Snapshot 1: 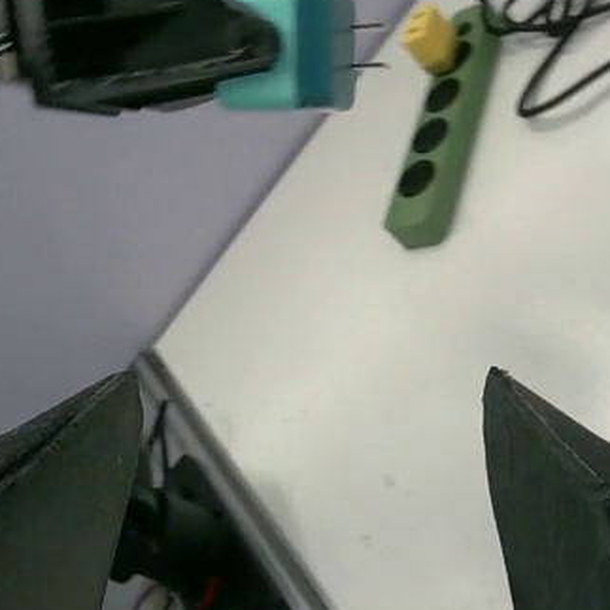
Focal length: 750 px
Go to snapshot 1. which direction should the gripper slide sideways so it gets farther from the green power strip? Left
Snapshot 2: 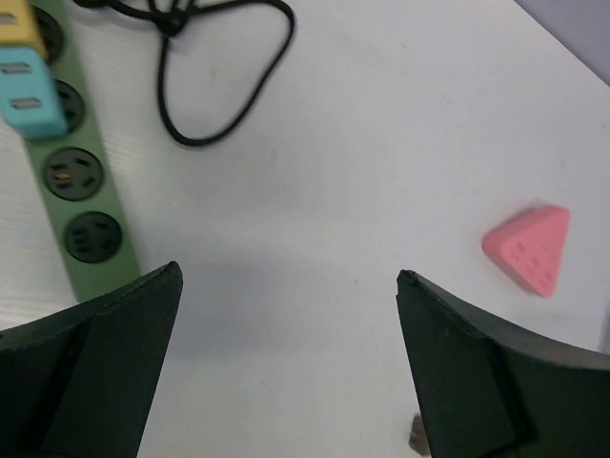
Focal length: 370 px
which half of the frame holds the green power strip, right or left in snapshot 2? Left
